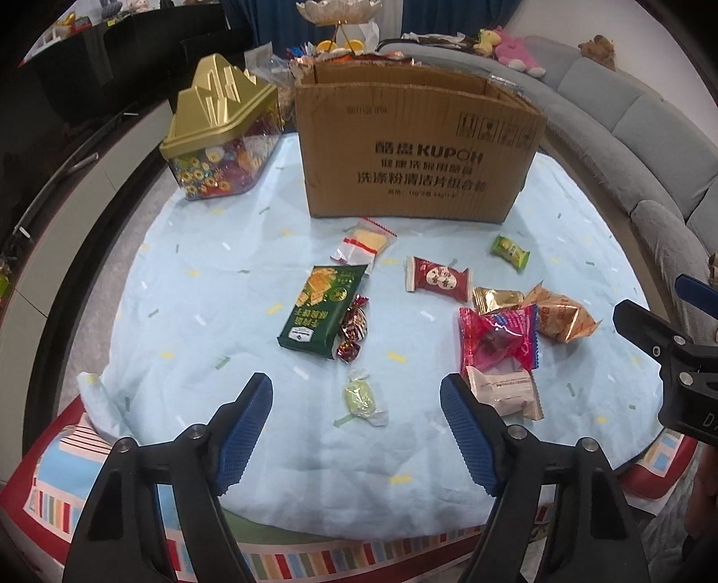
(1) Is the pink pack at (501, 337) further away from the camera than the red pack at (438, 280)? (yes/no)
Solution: No
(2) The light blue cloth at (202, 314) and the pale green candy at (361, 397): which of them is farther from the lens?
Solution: The light blue cloth
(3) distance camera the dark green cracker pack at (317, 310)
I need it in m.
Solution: 0.215m
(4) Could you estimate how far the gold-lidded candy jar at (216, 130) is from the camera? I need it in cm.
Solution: 24.3cm
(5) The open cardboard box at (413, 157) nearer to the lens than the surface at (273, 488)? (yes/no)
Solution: No
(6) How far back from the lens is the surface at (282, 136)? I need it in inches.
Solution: 16.3in
